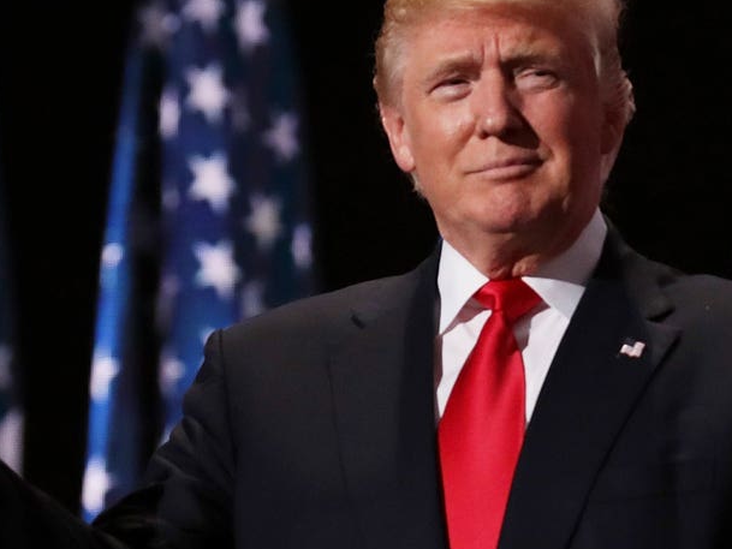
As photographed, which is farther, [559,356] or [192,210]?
[192,210]

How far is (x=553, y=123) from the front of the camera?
323 centimetres

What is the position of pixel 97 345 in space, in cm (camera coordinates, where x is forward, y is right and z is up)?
(822, -66, -17)

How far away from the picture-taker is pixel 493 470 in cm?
297

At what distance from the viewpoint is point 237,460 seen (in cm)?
324

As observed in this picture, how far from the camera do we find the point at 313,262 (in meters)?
8.36

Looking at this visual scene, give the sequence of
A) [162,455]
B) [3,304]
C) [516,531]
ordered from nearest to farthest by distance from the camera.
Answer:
[516,531] < [162,455] < [3,304]

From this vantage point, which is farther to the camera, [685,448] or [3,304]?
[3,304]

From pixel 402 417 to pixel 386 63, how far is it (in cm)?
63

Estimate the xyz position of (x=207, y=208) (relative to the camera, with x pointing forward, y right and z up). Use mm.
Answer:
(8432, -401, 167)

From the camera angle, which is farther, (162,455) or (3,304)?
(3,304)

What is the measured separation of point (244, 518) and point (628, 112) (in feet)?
2.35

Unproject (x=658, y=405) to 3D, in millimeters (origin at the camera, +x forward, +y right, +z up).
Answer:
(2954, 259, -116)

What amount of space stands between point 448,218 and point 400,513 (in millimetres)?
455

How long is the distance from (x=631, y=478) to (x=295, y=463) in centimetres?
38

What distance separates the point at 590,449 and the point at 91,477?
5.24m

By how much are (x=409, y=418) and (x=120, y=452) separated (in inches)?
200

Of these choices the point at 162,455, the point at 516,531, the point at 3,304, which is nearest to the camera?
the point at 516,531

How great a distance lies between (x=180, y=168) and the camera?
8489 millimetres

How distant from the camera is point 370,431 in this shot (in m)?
3.07

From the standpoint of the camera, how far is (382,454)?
119 inches

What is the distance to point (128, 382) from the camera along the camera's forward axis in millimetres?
8229

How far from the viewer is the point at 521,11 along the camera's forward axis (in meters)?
3.27
